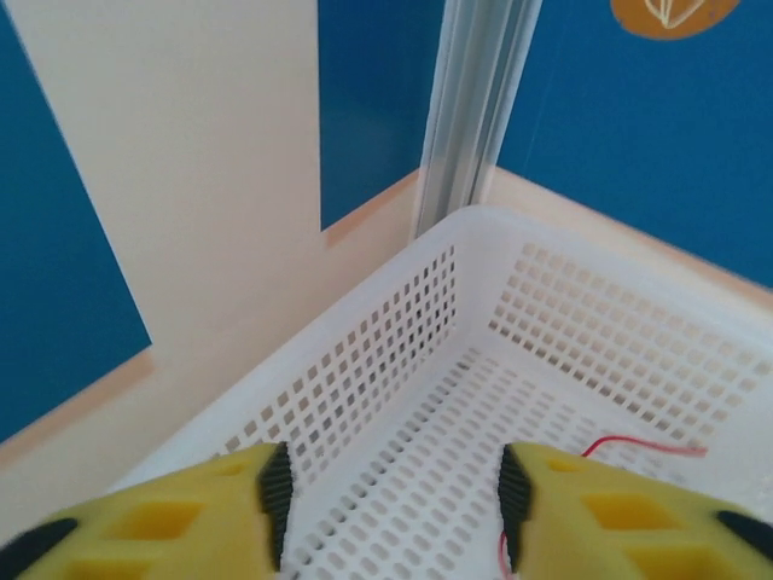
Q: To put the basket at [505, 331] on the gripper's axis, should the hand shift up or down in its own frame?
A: down
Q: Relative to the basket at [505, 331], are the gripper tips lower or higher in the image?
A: lower
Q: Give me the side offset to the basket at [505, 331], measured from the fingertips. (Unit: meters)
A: right by 0.090
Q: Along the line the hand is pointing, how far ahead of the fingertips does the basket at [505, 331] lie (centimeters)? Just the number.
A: 25.7
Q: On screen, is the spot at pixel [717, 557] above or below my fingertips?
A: below
